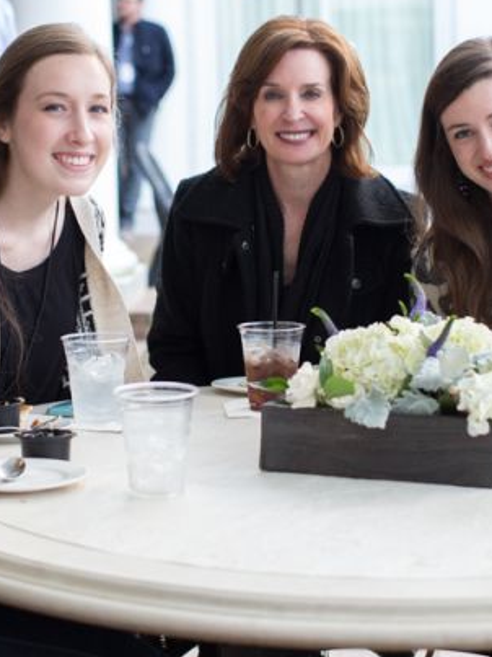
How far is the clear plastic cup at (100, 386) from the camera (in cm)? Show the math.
Opposite edges: (96, 333), (96, 429)
Physical size ≈ 16.3 cm
Size in pixels = 429 − 333 = 96 px
Focal length ≈ 1440 px
Depth = focal length × physical size / size in pixels = 1440 × 16.3 / 96 = 244.5 cm
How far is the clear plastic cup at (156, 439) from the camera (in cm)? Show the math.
Opposite edges: (156, 382), (156, 497)
Physical size ≈ 15.3 cm
Size in pixels = 497 − 382 = 115 px
Depth = focal length × physical size / size in pixels = 1440 × 15.3 / 115 = 191.6 cm
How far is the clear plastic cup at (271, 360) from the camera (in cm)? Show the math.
Opposite edges: (259, 321), (259, 409)
Physical size ≈ 15.2 cm
Size in pixels = 409 − 321 = 88 px
Depth = focal length × physical size / size in pixels = 1440 × 15.2 / 88 = 248.7 cm
